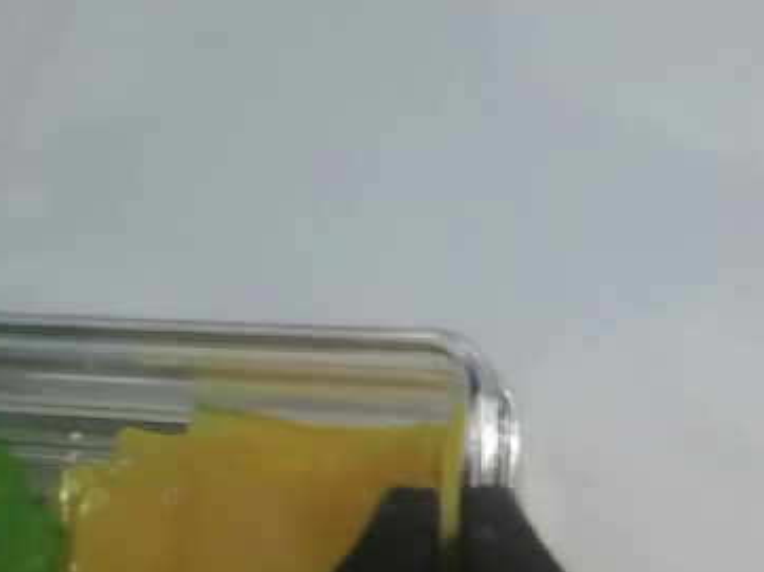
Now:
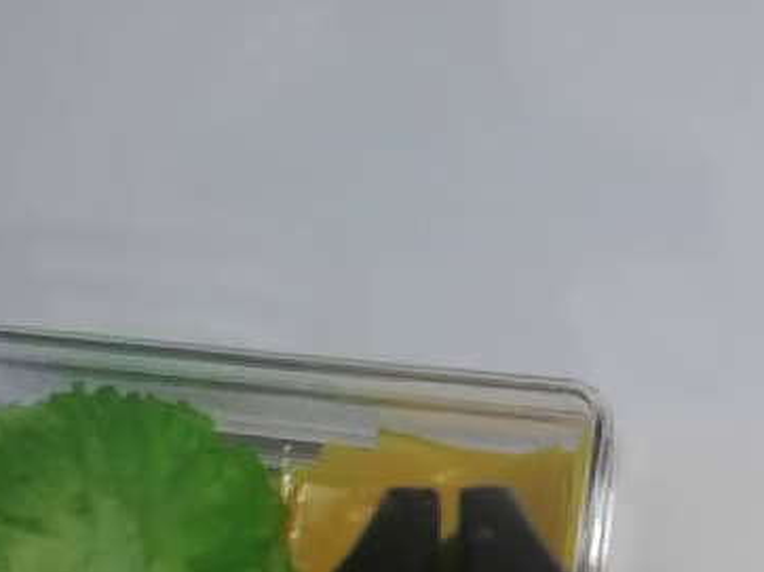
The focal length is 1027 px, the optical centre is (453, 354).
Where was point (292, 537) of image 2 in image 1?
[72, 569]
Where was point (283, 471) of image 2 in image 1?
[66, 472]
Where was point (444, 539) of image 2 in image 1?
on the gripper
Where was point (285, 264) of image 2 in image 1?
[79, 179]
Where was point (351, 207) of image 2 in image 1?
[162, 95]
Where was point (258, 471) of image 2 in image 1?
[18, 478]
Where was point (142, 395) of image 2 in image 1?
out of view
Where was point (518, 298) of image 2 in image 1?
[389, 206]
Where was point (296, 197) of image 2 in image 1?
[89, 86]
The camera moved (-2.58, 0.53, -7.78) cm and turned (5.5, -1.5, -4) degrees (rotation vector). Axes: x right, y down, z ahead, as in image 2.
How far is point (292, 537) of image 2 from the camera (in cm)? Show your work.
In image 1: (72, 569)
Lens distortion: small
With the camera's turn undone = (72, 569) rotated by (-5.5, 1.5, 4) degrees = (76, 645)
Disparity in x = 76 - 292 = -216 px
Pixels from centre = 76 - 453 = -377 px
Depth = (focal length * move right - pixels from centre * move ahead) / disparity = (1027 * (-2.58) - (-377) * (-7.78)) / (-216) = (-2649.66 - 2933.06) / (-216) = -5582.72 / (-216) = 25.8 cm
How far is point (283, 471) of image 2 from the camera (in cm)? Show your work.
In image 1: (66, 472)
Lens distortion: small
With the camera's turn undone = (66, 472) rotated by (-5.5, 1.5, 4) degrees = (80, 545)
Disparity in x = 80 - 283 = -203 px
Pixels from centre = 80 - 453 = -373 px
Depth = (focal length * move right - pixels from centre * move ahead) / disparity = (1027 * (-2.58) - (-373) * (-7.78)) / (-203) = (-2649.66 - 2901.94) / (-203) = -5551.6 / (-203) = 27.3 cm
